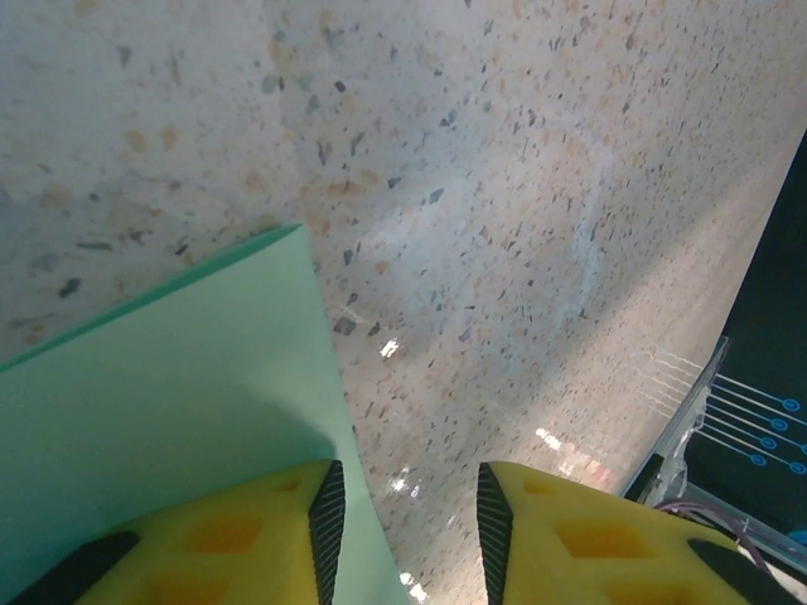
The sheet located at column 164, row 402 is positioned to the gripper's left.
